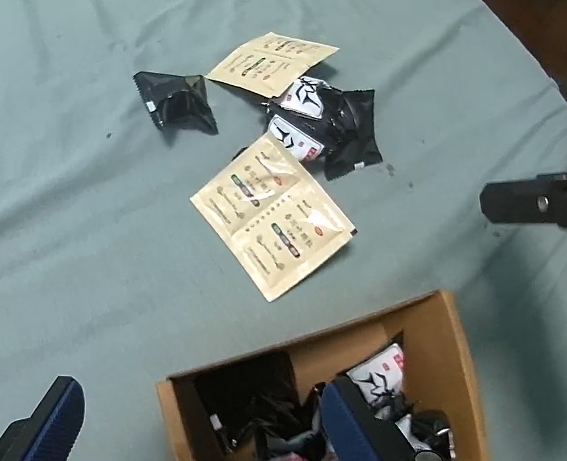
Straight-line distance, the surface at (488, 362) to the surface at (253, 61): 317mm.
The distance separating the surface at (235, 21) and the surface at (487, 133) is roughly 278mm.
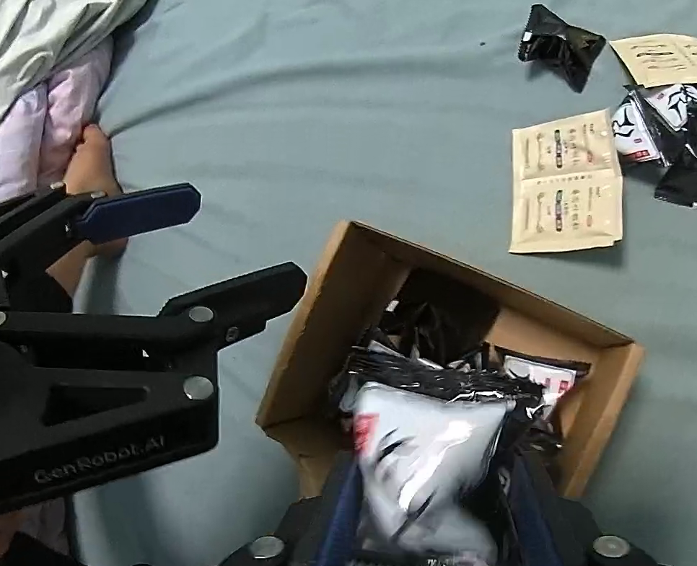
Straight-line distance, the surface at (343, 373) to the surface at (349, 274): 63mm.
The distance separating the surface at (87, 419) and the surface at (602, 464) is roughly 268mm.
